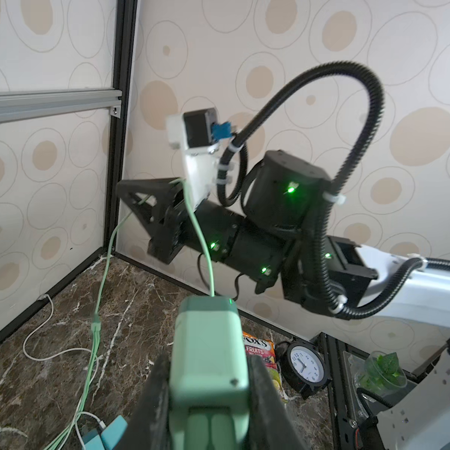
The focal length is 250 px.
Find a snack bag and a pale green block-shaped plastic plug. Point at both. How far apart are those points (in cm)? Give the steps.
Snack bag: pixel (259, 347), depth: about 62.4 cm
Pale green block-shaped plastic plug: pixel (209, 366), depth: about 8.0 cm
Offset across the image: about 27.4 cm
Depth offset = 62.4 - 8.0 = 54.4 cm
Total distance = sqrt(offset across the image^2 + depth offset^2) = sqrt(27.4^2 + 54.4^2) = 60.9 cm
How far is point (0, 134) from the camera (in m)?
0.412
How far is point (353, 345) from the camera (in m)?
0.749
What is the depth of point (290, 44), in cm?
49.4
